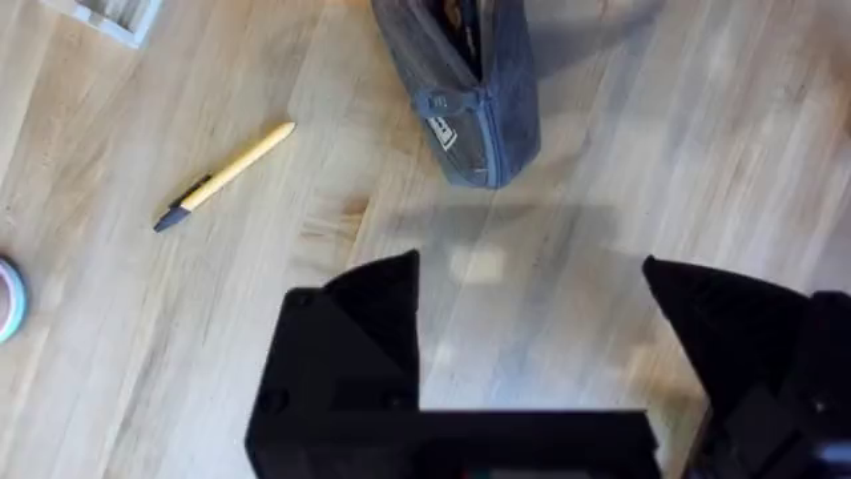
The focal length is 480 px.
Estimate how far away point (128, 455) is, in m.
0.412
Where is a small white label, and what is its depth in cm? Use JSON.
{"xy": [444, 133], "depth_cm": 33.6}
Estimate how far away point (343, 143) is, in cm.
39.3
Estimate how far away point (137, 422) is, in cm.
41.1
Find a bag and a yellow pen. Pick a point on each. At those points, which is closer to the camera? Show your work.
Bag: pixel (456, 40), depth ≈ 31.2 cm
Yellow pen: pixel (210, 184), depth ≈ 40.0 cm
Compare the depths: 31.2 < 40.0
Answer: bag
